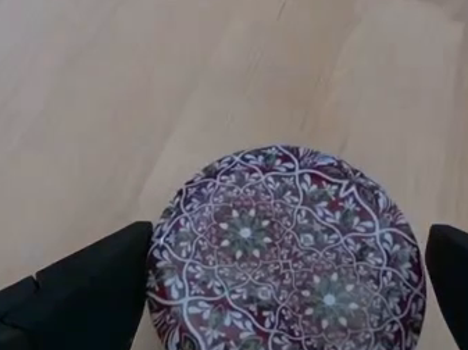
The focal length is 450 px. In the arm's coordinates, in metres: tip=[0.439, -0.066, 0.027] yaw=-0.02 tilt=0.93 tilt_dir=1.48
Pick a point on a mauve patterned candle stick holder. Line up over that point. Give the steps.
Mauve patterned candle stick holder: at (283, 292)
Going straight down, the gripper lands at: (288, 242)
Offset right in the image ≈ -0.003 m
Offset up in the image ≈ -0.015 m
Image right, in the arm's axes = (cos(yaw), sin(yaw)) = (cos(-0.02), sin(-0.02)) = (1.000, -0.020)
Image up, in the arm's axes = (-sin(yaw), cos(yaw)) = (0.020, 1.000)
Move = offset right × image right + offset up × image up = -0.003 × (1.000, -0.020) + (-0.015) × (0.020, 1.000) = (-0.003, -0.015) m
Goal = tip + move = (0.439, -0.066) + (-0.003, -0.015) = (0.436, -0.081) m
Distance to move = √((-0.003)² + (-0.015)²) = 0.015 m
Lined up to begin with (within 0.02 m)? 0.015 < 0.02, so yes
